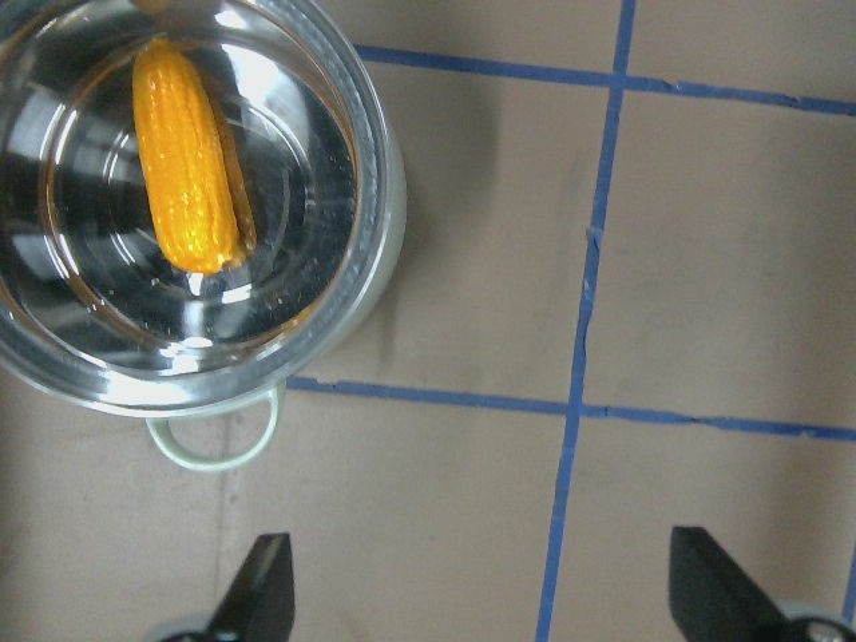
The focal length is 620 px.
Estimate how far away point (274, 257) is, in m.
0.394
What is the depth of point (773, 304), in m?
0.446
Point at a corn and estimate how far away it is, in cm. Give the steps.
Pixel: (182, 137)
Opposite edges: (164, 39), (213, 271)
Span in pixels = sqrt((213 - 164)^2 + (271 - 39)^2) = 237 px
Actual span ≈ 13.5 cm
Distance = focal length * actual span / span in pixels = 620 * 13.5 / 237 = 35.3 cm
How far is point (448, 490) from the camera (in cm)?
45.5
